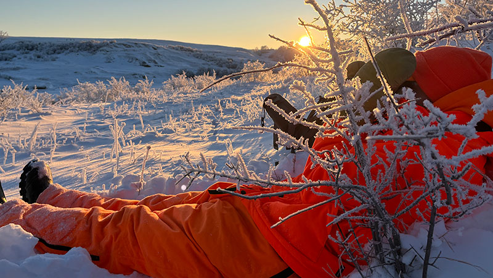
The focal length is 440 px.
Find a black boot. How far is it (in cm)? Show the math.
Location: (34, 180)
Opposite edges: (26, 201), (42, 161)
Size in pixels = √((42 - 26)² + (201 - 161)²) = 43 px
True size ≈ 22.0 cm
Distance from the camera = focal length × true size / size in pixels = 440 × 22.0 / 43 = 225.1 cm
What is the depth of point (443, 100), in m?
1.618
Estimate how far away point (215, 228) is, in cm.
158.5
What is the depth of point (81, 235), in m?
1.708
